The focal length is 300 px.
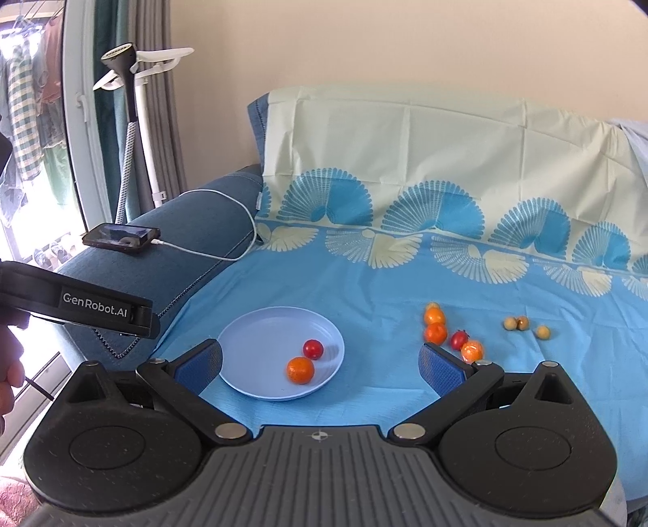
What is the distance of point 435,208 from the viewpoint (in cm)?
73.1

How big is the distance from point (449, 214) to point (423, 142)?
0.639ft

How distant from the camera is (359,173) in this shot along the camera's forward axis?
2.509 feet

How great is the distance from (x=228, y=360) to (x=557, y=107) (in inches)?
39.64

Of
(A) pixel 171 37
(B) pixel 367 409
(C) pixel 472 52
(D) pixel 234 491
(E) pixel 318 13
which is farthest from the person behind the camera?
(A) pixel 171 37

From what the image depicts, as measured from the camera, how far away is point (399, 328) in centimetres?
50.5

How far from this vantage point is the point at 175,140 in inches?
41.22

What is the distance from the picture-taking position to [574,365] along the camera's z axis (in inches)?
14.46

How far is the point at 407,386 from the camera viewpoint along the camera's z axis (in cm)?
39.6

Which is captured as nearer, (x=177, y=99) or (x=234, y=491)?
(x=234, y=491)

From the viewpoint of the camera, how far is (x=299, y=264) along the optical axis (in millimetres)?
703

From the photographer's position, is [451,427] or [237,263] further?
[237,263]

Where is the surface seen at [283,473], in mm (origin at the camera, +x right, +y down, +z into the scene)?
(-7, 36, 46)

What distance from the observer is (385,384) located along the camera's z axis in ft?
1.320

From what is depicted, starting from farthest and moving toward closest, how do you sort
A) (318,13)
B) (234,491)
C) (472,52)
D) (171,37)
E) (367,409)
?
1. (171,37)
2. (318,13)
3. (472,52)
4. (367,409)
5. (234,491)

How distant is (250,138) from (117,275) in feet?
2.496

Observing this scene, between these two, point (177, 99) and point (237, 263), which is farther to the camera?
point (177, 99)

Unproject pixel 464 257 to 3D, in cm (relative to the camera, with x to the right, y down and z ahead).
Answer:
(35.3, -3.5, 68.7)

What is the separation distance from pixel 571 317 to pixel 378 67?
2.695 feet

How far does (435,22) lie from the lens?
60.2cm

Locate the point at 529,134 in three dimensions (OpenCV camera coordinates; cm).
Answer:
(54.8, -36.2, 60.0)

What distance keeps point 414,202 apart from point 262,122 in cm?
49.7

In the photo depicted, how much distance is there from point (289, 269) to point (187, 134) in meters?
0.809
